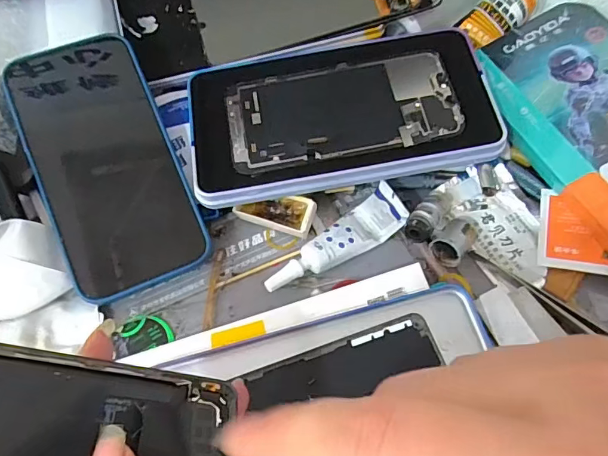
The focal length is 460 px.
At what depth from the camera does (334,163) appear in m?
0.281

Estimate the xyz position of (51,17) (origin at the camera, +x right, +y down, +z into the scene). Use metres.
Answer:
(-0.173, -0.145, 0.318)

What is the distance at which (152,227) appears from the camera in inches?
12.76

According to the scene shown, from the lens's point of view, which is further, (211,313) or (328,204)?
(328,204)

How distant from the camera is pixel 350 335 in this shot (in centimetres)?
25.5

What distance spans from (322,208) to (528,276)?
13.2 cm

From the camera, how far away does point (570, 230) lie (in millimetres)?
275

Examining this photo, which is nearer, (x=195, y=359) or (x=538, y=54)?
(x=195, y=359)

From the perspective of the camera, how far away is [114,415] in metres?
0.176

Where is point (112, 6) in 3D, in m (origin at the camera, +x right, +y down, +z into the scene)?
(-0.135, -0.156, 0.328)

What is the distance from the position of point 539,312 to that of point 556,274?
0.037m

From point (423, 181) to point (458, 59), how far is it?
82 mm

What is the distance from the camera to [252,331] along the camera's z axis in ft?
0.859

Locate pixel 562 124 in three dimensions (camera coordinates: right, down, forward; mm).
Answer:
(158, -63, 283)

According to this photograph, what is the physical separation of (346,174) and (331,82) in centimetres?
7.0

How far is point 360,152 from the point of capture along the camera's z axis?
0.282 metres

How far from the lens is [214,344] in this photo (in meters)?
0.260

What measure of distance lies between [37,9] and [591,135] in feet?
1.212

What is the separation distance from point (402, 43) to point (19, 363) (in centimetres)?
28.3

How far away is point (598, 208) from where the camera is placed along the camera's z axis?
266 millimetres

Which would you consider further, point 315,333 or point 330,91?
point 330,91
